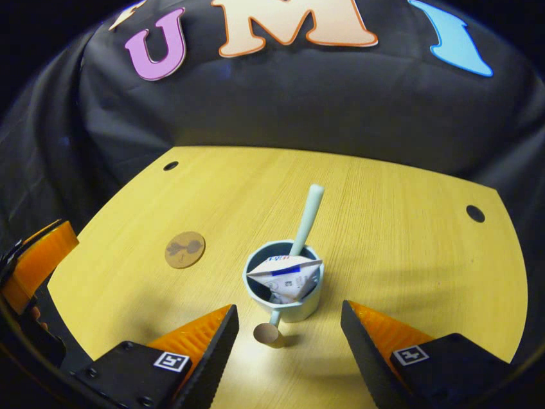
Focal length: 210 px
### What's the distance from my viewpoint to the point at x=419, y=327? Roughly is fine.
About 0.17 metres from the camera.

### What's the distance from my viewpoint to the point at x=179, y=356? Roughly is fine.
About 0.06 metres from the camera.

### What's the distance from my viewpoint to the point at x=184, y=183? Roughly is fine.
About 0.53 metres from the camera.

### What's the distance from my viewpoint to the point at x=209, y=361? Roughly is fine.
About 0.07 metres from the camera.

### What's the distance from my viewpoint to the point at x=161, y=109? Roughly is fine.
About 0.51 metres from the camera.

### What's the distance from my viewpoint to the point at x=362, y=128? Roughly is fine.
About 0.44 metres from the camera.

